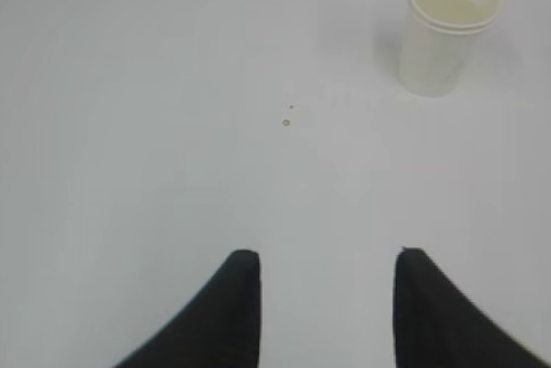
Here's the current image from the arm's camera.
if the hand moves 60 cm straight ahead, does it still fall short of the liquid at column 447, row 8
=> no
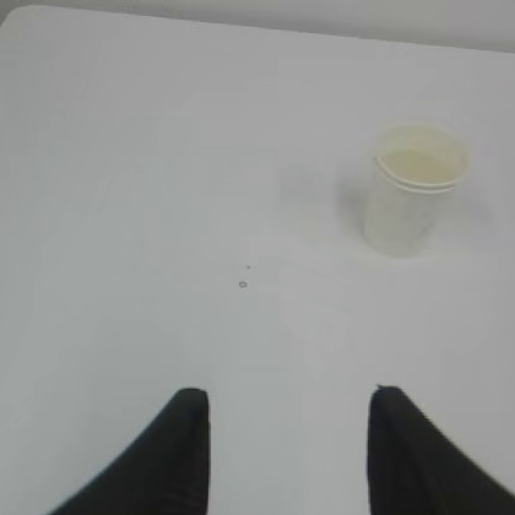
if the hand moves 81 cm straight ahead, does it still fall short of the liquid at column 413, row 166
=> no
